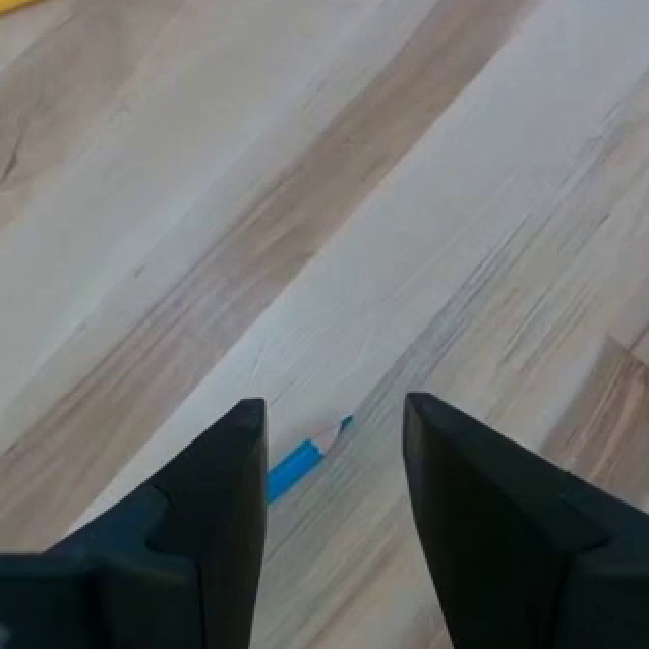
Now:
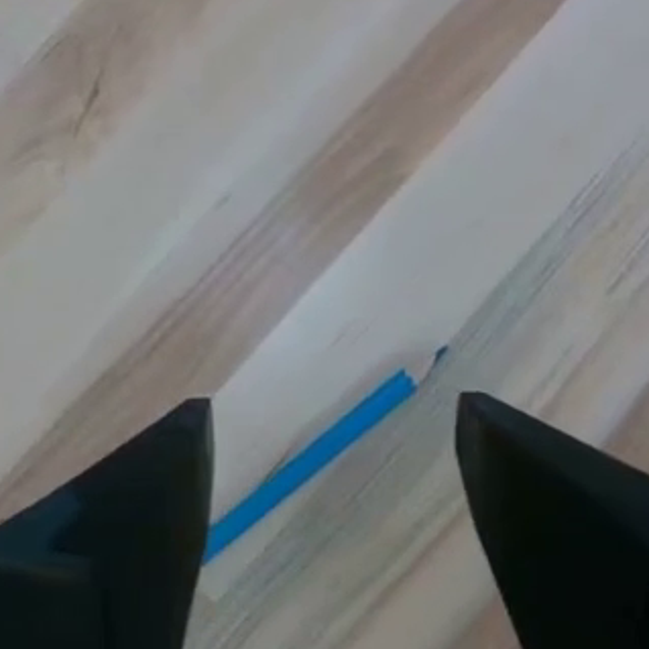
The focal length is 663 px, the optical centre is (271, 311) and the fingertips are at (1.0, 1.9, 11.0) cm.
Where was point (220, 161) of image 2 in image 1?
[137, 231]
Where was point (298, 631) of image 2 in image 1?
out of view
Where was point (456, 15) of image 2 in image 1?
[362, 100]
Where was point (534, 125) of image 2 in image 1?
[433, 204]
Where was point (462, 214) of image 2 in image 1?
[367, 288]
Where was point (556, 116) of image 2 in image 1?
[453, 197]
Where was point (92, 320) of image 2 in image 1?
[4, 388]
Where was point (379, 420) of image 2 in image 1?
[287, 488]
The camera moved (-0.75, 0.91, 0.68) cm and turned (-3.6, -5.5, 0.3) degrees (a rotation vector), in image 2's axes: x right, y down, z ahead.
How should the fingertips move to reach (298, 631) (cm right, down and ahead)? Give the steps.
Same point in image 1: out of view, so can't triangulate
Estimated depth ≈ 19.9 cm
Right of the camera = (x - centre x) × depth / focal length = (298 - 271) × 19.9 / 663 = 0.8 cm
Down from the camera = (y - centre y) × depth / focal length = (631 - 311) × 19.9 / 663 = 9.6 cm
From the fingertips = (right, down, depth) - fingertips = (0.8, 9.6, 19.9) - (1.0, 1.9, 11.0) = (-0.2, 7.7, 8.9) cm
Between the fingers? no
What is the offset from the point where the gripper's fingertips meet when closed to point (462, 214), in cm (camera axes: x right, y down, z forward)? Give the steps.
Same point in image 1: (367, 288)
Lens distortion: small
Corrected for the turn = (367, 288) rotated by (3.6, 5.5, -0.3) degrees = (433, 245)
Parallax in y = 245 - 214 = 31 px
Pixels from centre = 245 - 311 = -66 px
Depth = (focal length × move down - pixels from centre × move ahead) / parallax = (663 × 0.91 - (-66) × 0.68) / 31 = (603.33 - (-44.88)) / 31 = 648.21 / 31 = 20.9 cm
Right of the camera = (x - centre x) × depth / focal length = (462 - 271) × 20.9 / 663 = 6.0 cm
Down from the camera = (y - centre y) × depth / focal length = (214 - 311) × 20.9 / 663 = -3.1 cm
From the fingertips = (right, down, depth) - fingertips = (6.0, -3.1, 20.9) - (1.0, 1.9, 11.0) = (5.0, -5.0, 9.9) cm
Between the fingers? no
